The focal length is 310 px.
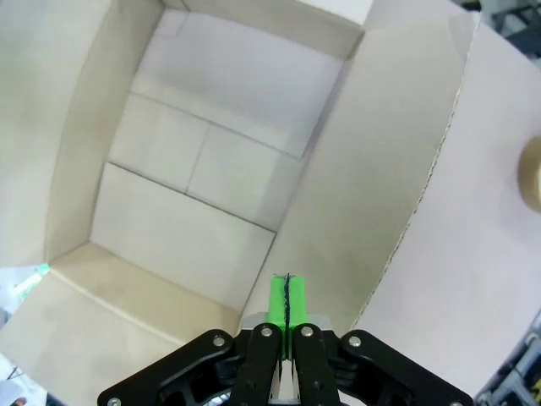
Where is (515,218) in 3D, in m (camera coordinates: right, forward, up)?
(0.344, 0.334, -0.011)

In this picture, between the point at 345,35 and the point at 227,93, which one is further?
the point at 227,93

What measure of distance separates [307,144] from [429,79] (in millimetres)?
204

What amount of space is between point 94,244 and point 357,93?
1.288 feet

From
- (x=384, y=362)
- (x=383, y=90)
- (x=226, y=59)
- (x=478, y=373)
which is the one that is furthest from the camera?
(x=478, y=373)

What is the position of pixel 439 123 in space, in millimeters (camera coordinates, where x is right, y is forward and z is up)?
(85, 134, 44)

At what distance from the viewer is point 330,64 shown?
0.320 m

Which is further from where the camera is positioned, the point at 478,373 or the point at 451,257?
the point at 478,373

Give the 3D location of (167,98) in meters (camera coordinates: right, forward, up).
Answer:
(-0.127, 0.343, 0.138)

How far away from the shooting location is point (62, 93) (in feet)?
0.785

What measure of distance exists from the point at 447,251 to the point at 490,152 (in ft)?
0.471

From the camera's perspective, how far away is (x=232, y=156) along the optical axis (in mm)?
352

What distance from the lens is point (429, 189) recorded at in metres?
0.339

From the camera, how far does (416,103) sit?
15.1 cm

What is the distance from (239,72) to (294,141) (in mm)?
105

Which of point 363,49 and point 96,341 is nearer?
point 363,49

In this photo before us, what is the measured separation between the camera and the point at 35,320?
247 millimetres

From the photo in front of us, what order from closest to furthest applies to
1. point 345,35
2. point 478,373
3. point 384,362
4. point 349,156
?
1. point 384,362
2. point 349,156
3. point 345,35
4. point 478,373

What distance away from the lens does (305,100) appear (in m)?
0.331

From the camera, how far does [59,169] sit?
274 mm

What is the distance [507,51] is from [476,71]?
0.076m

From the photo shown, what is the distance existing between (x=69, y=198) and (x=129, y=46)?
19.5 cm

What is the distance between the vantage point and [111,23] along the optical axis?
0.801ft
